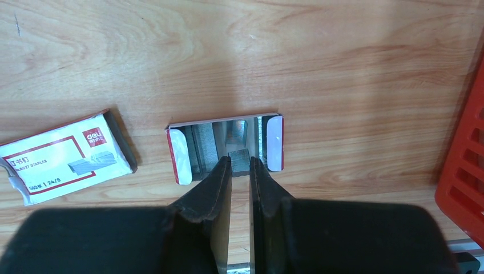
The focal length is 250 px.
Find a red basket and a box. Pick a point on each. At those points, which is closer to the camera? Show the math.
Red basket: at (459, 195), depth: about 16.6 cm
Box: at (59, 161), depth: about 13.9 cm
Comparison: 13.9 < 16.6
Closer: box
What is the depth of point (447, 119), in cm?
17.6
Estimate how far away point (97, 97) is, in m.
0.140
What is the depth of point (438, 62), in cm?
15.9
